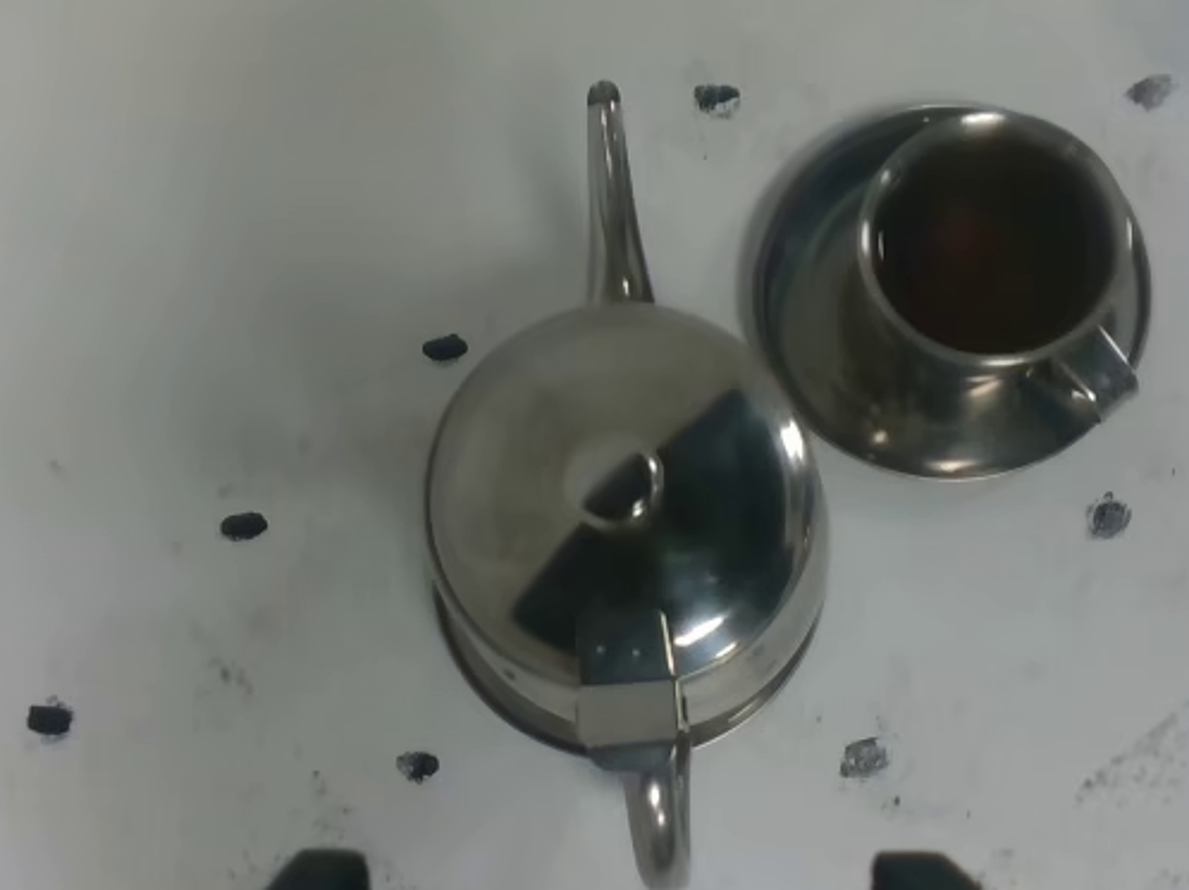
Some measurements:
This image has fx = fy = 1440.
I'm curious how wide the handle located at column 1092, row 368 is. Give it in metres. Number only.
0.014

